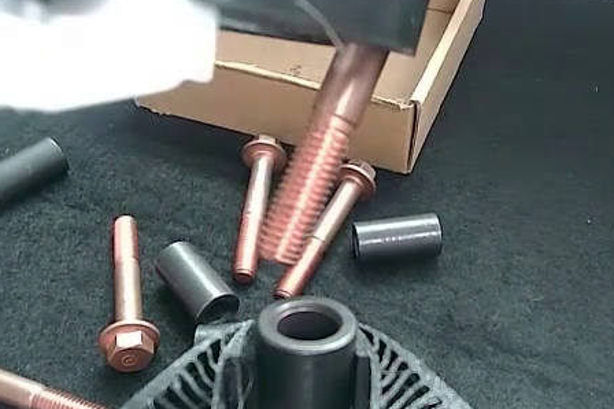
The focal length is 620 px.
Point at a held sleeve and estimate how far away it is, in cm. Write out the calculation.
Position in the image: (304, 397)
Edge pixels: (253, 392), (353, 401)
Size in the image = sqrt((353 - 253)^2 + (401 - 392)^2) = 100 px
True size: about 1.9 cm
Distance from the camera = focal length * true size / size in the image = 620 * 1.9 / 100 = 11.8 cm
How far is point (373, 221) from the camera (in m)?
0.267
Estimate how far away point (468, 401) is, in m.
0.225
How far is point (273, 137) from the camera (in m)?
0.311
